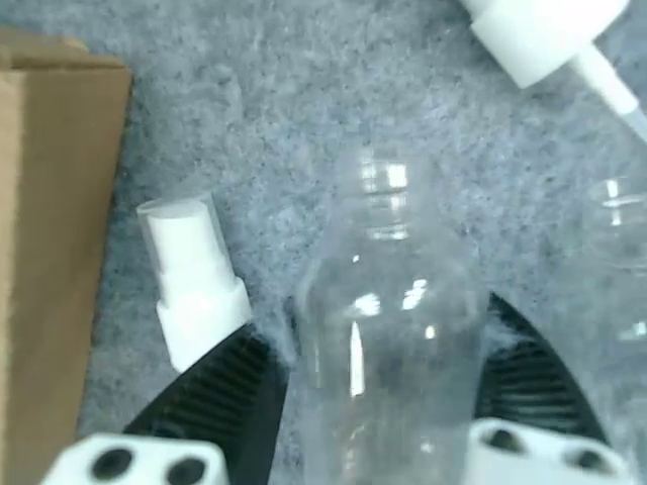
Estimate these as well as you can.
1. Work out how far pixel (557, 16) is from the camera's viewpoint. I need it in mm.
about 78 mm
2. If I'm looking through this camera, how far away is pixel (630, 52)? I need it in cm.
about 9.8 cm
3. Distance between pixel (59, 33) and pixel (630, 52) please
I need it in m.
about 0.127 m
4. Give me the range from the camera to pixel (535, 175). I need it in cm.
about 10.9 cm
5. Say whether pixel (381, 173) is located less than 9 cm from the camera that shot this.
no
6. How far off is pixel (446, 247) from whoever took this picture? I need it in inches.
about 4.6 in
